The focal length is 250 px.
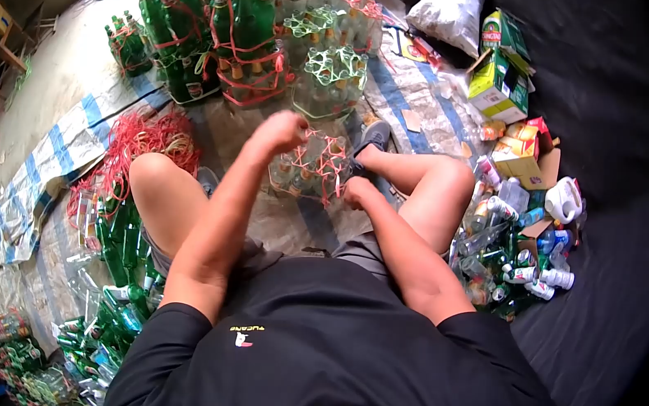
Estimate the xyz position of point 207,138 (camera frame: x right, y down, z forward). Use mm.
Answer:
(-439, -237, 855)

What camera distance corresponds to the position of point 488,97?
92.3cm

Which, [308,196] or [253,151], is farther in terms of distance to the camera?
[308,196]

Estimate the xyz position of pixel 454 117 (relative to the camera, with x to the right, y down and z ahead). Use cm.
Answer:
(64.3, -39.2, 106.5)

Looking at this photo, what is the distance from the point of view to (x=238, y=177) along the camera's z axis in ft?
1.245

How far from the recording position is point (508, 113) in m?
0.938

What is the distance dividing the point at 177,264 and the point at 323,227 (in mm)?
633

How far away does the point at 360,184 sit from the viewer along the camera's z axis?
22.97 inches

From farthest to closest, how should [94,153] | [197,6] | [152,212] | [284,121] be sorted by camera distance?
[94,153]
[197,6]
[284,121]
[152,212]

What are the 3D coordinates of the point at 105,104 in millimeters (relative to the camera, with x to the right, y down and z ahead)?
(-1046, -441, 799)

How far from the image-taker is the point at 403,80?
1.035m

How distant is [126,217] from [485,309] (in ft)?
4.802

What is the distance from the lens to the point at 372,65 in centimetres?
100.4

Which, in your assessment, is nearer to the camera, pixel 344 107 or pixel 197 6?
pixel 197 6

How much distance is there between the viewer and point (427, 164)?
0.565 metres

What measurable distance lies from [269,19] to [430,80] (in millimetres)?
856

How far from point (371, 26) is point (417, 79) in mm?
348

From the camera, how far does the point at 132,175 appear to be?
33.5cm

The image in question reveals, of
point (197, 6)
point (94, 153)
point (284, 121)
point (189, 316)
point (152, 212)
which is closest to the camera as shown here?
point (189, 316)

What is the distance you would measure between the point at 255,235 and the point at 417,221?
1.900 ft

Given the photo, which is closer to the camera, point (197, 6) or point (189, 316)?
point (189, 316)

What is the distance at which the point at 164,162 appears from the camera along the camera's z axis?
35.4cm

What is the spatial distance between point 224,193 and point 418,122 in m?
0.927
